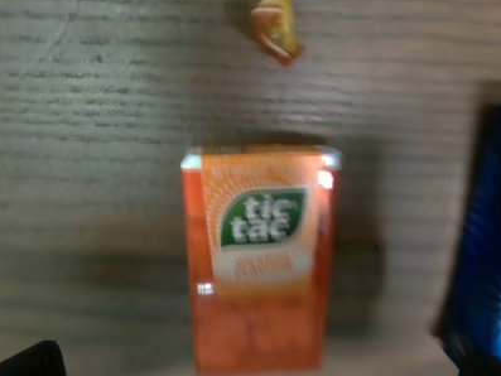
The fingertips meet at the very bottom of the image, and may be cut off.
Which direction, up or down in its own view, must the hand go to point right at the orange box at pixel (259, 259)?

Up.

Along the tool's pointing axis, how far past the tip is the orange box at pixel (259, 259)?

0.018 m.

